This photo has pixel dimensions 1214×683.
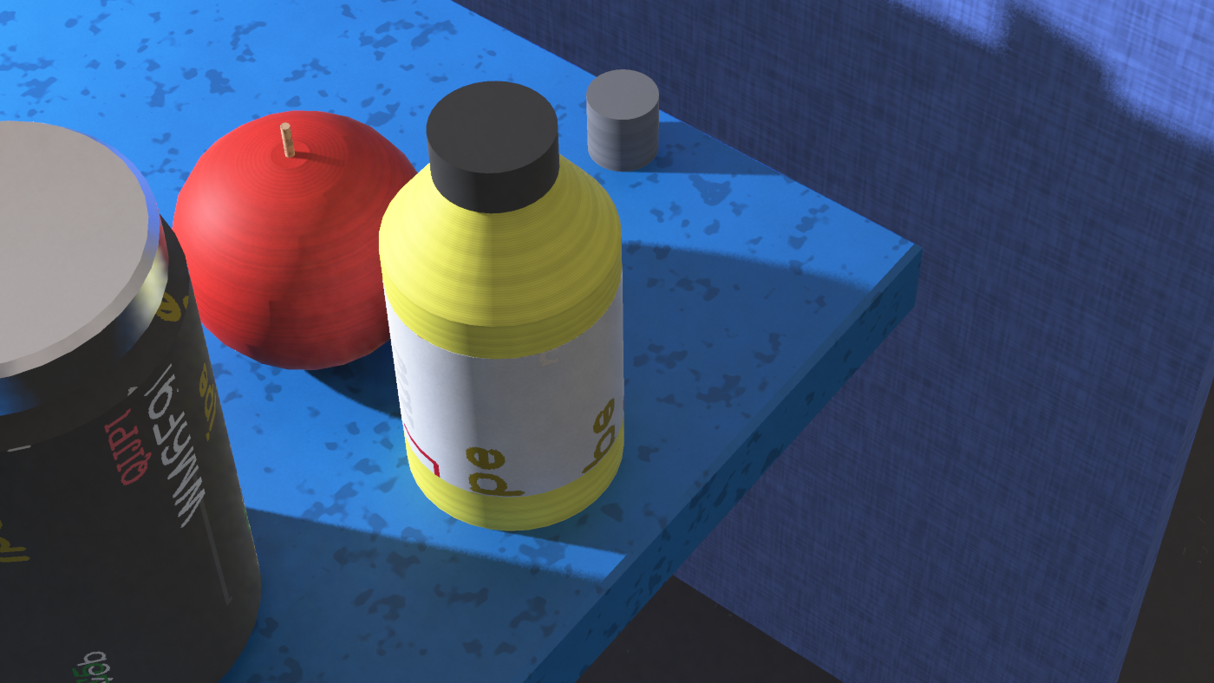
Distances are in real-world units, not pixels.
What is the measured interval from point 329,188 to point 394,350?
0.050 meters

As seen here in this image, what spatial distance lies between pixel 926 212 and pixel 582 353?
0.584 metres

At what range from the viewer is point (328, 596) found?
1.821ft

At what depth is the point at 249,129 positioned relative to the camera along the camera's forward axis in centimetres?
57.7

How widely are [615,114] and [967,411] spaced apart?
0.569 meters

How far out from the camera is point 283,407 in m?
0.595

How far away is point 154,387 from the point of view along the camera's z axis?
451mm

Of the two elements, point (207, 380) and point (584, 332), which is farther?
point (584, 332)

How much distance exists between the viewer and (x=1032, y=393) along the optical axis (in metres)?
1.117

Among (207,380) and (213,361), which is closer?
(207,380)

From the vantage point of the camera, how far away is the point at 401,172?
0.576 metres

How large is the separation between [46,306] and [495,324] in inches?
4.38

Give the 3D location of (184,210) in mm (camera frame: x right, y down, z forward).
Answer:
(-111, -34, 572)

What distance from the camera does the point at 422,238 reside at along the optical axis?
19.95 inches

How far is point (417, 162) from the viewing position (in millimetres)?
655

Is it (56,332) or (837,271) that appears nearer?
(56,332)

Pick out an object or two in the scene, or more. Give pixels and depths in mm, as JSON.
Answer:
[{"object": "bottle", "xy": [505, 315], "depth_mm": 504}]

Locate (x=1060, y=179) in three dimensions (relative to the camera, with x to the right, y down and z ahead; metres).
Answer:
(0.209, -0.075, 1.006)
